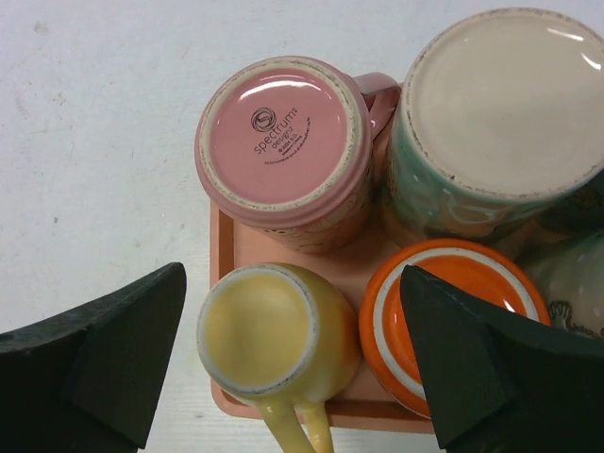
the yellow mug at pixel column 260, row 329-the green mug at pixel column 500, row 104 closer to camera: the green mug
measured depth of the spot at column 232, row 344: 15.7 centimeters
closer: the spot at column 325, row 293 or the spot at column 447, row 104: the spot at column 447, row 104
camera-to-spot at column 293, row 284 distance: 16.2 centimeters
less depth (the spot at column 276, row 85 vs the spot at column 175, row 176): the spot at column 276, row 85
